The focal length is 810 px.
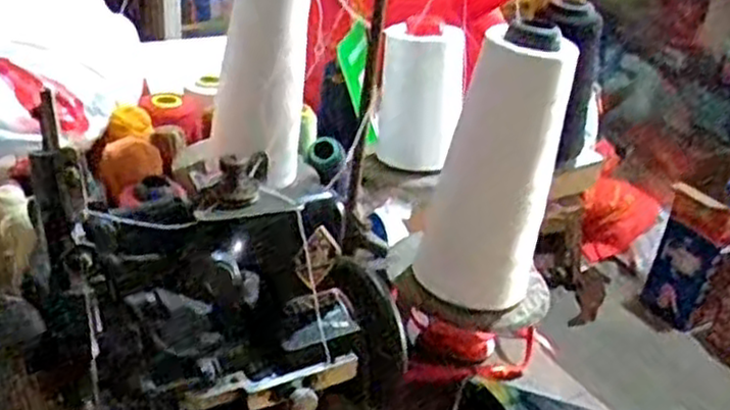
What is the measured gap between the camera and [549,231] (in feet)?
6.308

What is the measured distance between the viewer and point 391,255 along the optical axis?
0.550 metres

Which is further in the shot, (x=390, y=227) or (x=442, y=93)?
(x=390, y=227)

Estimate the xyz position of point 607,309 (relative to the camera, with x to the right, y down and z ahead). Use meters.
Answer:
(0.605, 0.260, 2.034)

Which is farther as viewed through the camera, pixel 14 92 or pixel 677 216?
pixel 677 216

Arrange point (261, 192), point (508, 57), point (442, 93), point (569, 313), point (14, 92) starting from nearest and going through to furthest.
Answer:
point (261, 192) < point (508, 57) < point (14, 92) < point (442, 93) < point (569, 313)

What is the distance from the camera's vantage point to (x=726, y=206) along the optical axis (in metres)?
1.727

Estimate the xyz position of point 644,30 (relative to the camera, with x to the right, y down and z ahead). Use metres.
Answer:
(0.731, -0.457, 2.133)

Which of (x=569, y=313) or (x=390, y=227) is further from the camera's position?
(x=569, y=313)

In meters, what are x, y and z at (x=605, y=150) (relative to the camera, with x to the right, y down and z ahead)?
(0.649, -0.147, 2.198)

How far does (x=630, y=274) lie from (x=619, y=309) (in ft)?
0.320

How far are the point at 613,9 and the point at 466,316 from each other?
74.75 inches

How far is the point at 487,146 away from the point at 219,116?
204mm

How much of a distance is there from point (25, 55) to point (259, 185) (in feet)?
0.811

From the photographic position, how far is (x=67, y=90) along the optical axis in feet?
1.729

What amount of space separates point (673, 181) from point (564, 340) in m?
0.472

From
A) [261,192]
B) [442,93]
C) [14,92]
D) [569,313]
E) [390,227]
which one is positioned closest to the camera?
[261,192]

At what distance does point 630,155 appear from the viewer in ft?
7.134

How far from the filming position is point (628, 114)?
7.254 ft

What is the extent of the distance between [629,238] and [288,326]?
178.1 centimetres

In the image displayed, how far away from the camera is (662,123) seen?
2.024m

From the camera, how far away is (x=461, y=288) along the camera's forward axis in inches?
20.10

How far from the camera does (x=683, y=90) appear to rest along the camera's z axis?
6.898 ft
